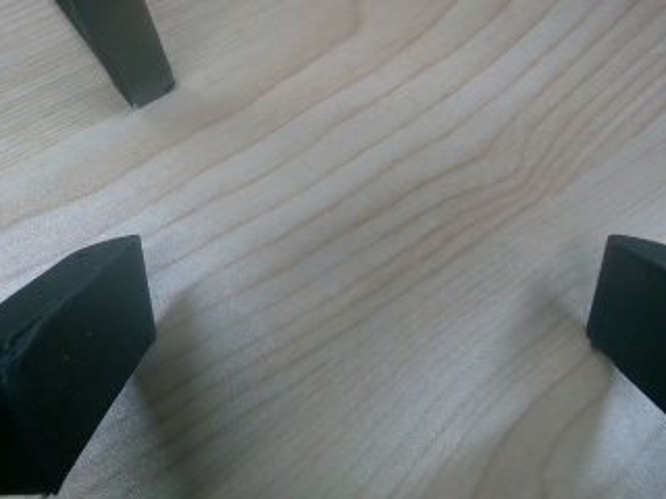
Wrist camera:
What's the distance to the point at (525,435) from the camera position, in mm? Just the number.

99

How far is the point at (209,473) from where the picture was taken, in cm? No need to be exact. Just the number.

10

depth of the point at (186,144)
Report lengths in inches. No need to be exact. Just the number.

5

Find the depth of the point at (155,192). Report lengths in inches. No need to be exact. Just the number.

5

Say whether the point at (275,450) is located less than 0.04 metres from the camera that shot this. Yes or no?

No.

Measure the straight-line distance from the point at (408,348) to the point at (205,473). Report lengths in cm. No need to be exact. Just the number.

5

